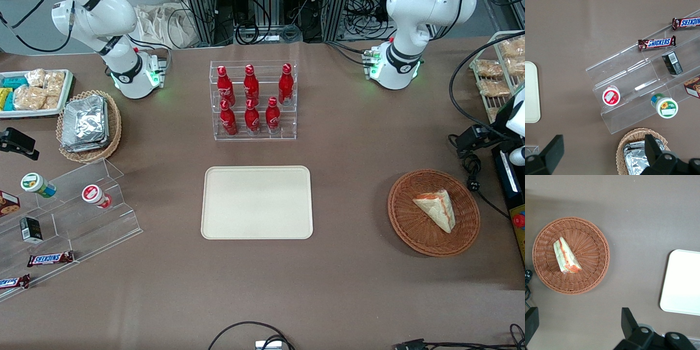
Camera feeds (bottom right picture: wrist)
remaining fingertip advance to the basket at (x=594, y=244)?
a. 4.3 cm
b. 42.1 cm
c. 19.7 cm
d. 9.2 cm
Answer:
b
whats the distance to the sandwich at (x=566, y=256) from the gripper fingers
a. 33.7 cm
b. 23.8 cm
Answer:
a
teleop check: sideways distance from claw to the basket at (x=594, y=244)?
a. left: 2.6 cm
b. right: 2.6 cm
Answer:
b
